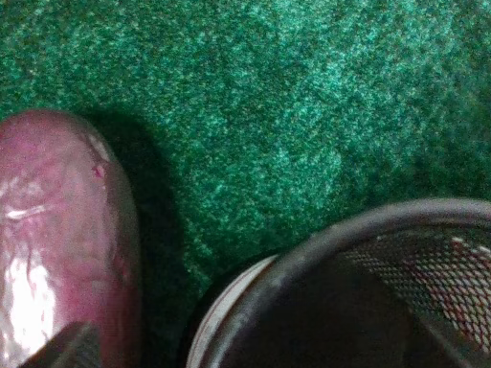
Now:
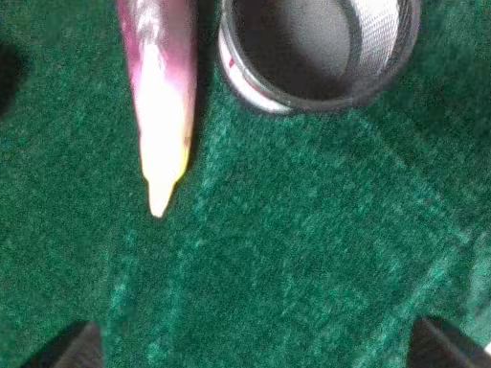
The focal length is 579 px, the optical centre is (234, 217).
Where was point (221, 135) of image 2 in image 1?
out of view
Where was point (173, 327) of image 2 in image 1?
out of view
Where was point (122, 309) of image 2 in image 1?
out of view
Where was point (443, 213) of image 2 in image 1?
out of view
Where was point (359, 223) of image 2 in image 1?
out of view
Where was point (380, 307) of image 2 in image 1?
out of view
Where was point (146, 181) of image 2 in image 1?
out of view
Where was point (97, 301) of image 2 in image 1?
out of view
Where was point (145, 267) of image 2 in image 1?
out of view
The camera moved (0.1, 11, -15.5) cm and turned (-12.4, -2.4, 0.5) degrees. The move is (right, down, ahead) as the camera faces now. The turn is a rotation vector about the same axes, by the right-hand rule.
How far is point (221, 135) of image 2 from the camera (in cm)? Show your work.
Same point in image 1: out of view, so can't triangulate
Estimated depth ~ 34.7 cm
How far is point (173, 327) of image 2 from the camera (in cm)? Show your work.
Same point in image 1: out of view, so can't triangulate
Estimated depth ~ 35.7 cm
